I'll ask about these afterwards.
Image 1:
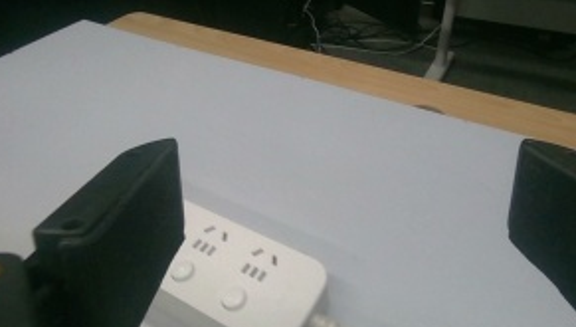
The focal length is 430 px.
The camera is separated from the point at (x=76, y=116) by 48.8 centimetres.
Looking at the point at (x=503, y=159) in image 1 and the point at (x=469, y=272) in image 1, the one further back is the point at (x=503, y=159) in image 1.
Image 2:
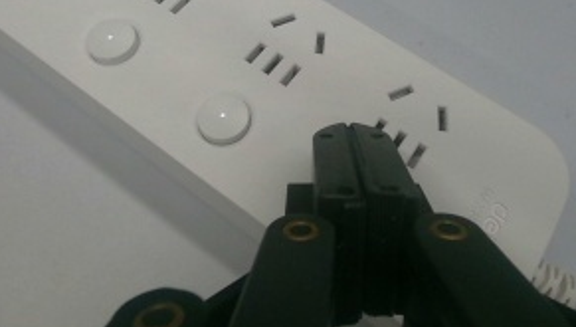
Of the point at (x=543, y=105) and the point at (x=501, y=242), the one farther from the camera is the point at (x=543, y=105).
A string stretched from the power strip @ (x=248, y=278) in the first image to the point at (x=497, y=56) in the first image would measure 205.8 centimetres.
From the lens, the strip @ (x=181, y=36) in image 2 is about 12.8 centimetres away.
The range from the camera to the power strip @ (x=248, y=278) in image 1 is 28.8 centimetres.
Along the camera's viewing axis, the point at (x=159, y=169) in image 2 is 14.5 centimetres out.
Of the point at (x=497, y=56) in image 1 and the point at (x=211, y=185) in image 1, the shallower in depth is the point at (x=211, y=185) in image 1.
